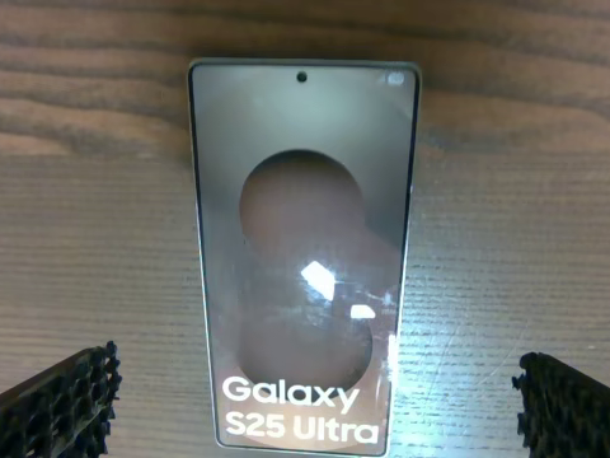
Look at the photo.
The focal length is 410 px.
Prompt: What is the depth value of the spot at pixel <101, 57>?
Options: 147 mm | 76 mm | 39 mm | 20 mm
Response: 147 mm

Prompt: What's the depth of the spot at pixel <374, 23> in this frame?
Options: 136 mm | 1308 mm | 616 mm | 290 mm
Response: 136 mm

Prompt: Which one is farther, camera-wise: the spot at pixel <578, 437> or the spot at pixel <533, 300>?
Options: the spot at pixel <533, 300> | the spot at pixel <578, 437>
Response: the spot at pixel <533, 300>

